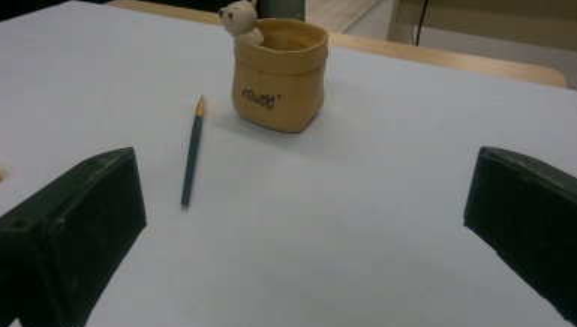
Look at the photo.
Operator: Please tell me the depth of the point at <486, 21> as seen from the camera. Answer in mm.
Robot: I'd estimate 1335 millimeters.
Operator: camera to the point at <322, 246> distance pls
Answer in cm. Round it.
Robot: 21 centimeters, roughly.
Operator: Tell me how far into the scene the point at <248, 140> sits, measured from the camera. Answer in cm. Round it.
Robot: About 29 centimeters.
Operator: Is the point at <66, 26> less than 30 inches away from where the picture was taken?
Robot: Yep.
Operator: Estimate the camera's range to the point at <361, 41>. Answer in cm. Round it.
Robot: That's 50 centimeters.
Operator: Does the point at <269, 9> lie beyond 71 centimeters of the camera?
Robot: Yep.
